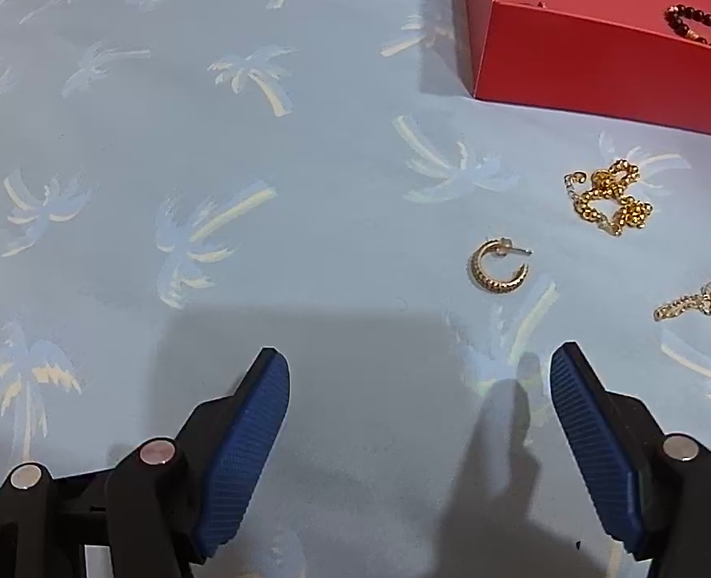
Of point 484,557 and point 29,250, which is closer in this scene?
point 484,557

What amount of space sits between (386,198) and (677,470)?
0.127 m

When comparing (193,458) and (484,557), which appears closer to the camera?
(193,458)

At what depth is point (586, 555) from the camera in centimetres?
10.7

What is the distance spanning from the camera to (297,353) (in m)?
0.140

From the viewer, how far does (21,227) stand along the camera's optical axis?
162 mm

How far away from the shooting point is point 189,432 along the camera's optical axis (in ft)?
0.292

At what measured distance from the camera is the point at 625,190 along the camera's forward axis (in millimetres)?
168

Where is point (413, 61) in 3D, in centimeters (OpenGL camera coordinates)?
(2.5, 10.4, -20.7)

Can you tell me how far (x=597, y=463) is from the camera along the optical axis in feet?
0.270

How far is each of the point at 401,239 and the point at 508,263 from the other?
0.035 m

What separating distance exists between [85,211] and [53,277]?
2.9cm

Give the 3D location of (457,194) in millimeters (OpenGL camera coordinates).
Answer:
(36, 33, -168)

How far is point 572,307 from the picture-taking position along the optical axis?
0.474 ft

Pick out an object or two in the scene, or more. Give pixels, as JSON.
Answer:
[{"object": "hoop earring", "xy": [497, 264]}]

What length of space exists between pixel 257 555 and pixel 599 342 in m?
0.116

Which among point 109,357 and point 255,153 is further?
point 255,153

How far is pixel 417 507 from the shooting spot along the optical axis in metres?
0.118
